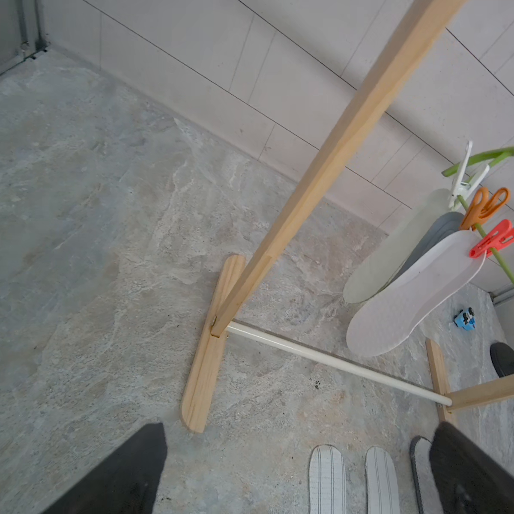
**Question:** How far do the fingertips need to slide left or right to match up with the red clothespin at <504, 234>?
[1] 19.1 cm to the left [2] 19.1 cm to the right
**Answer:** [2] 19.1 cm to the right

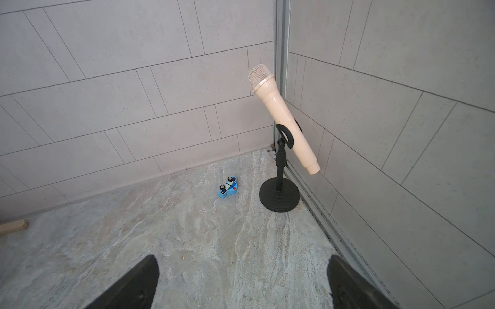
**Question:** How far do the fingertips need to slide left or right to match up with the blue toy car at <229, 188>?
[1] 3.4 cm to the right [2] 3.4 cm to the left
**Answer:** [2] 3.4 cm to the left

